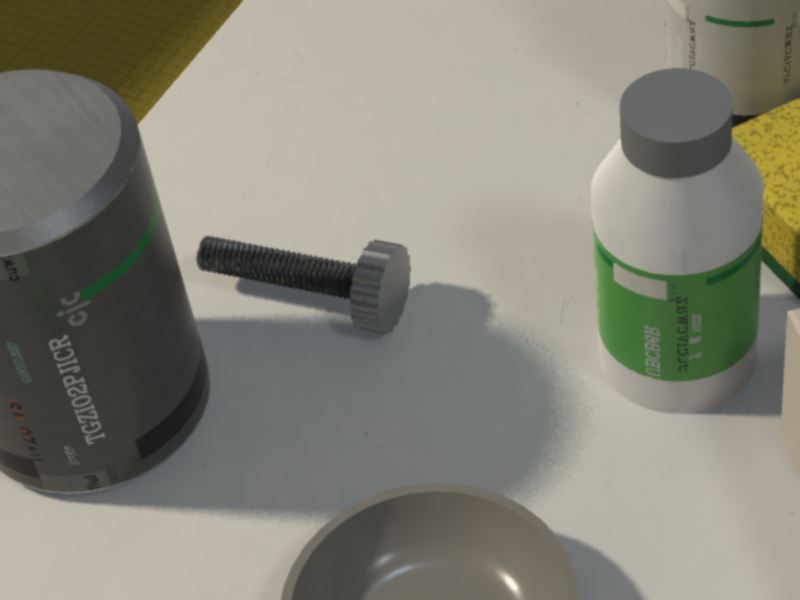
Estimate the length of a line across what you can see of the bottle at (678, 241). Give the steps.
True size ≈ 4.7 cm
Endpoints: (593, 241), (761, 241)
Size in the image = 761 - 593 = 168 px
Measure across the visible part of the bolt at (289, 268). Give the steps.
True size ≈ 7.0 cm
Endpoints: (197, 250), (407, 292)
Size in the image = √((407 - 197)² + (292 - 250)²) = 214 px
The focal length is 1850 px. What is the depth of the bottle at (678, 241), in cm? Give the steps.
Depth = focal length × true size / size in the image = 1850 × 4.7 / 168 = 51.8 cm
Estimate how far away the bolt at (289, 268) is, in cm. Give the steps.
Depth = focal length × true size / size in the image = 1850 × 7.0 / 214 = 60.5 cm
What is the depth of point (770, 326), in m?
0.571
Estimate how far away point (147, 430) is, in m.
0.544
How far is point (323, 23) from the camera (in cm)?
69.9
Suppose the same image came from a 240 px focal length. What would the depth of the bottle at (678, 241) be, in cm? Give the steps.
Depth = focal length × true size / size in the image = 240 × 4.7 / 168 = 6.7 cm
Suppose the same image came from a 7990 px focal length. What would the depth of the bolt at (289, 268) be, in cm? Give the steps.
Depth = focal length × true size / size in the image = 7990 × 7.0 / 214 = 261.4 cm
